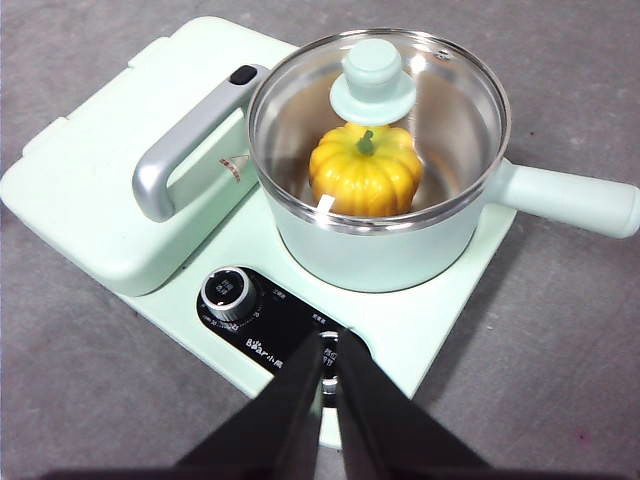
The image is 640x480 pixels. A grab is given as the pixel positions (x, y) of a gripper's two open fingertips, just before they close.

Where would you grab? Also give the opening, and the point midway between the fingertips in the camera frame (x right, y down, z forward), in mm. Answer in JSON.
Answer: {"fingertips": [[199, 262], [274, 330]], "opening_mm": 80, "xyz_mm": [-65, 39, 314]}

